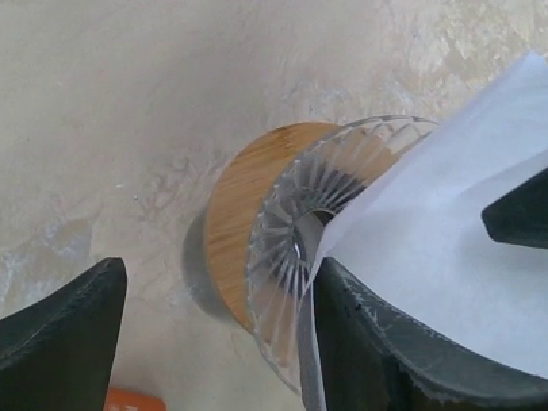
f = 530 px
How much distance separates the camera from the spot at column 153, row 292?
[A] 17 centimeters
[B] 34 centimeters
[B]

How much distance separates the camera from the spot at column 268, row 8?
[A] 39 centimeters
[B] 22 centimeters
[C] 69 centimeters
[A]

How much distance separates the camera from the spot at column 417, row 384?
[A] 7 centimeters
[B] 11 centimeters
[A]

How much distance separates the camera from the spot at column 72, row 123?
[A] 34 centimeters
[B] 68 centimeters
[A]

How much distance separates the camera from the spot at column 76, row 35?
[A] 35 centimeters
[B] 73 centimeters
[A]

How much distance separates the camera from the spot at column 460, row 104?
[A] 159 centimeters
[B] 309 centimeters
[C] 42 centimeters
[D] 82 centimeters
[C]

